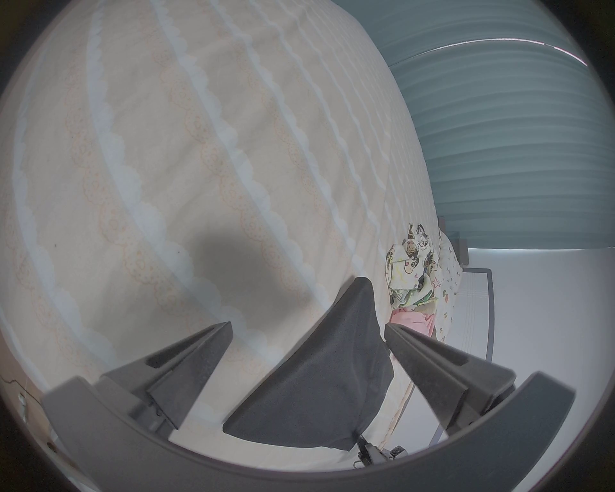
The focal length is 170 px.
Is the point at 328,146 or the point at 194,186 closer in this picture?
the point at 194,186

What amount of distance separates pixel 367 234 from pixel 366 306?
105 millimetres

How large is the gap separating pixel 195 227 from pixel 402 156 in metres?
0.547

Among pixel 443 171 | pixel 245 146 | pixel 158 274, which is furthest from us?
pixel 443 171

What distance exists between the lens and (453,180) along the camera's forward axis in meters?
1.029

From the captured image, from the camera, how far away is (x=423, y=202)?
61.7 cm

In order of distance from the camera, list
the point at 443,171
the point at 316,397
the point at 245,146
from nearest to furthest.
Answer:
1. the point at 245,146
2. the point at 316,397
3. the point at 443,171

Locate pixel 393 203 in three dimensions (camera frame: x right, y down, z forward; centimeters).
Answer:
(18.6, -9.2, 32.6)

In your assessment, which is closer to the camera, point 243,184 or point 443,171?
point 243,184

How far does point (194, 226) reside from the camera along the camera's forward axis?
0.094m

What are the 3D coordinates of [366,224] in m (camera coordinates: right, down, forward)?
(0.088, -0.033, 0.238)

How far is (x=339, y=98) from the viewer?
20.3 centimetres

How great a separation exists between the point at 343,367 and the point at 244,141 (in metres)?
0.256

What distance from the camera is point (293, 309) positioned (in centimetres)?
14.9

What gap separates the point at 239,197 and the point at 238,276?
58mm

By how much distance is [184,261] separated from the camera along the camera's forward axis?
0.295ft

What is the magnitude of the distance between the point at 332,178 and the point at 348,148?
7.2 cm

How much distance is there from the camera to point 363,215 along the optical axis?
0.233 m

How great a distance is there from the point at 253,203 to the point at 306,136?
3.91 inches

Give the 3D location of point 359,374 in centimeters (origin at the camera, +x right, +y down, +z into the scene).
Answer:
(7.7, 18.6, 19.9)

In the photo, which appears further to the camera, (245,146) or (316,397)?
(316,397)

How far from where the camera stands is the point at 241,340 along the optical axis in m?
0.113

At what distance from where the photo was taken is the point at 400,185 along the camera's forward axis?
1.213 ft
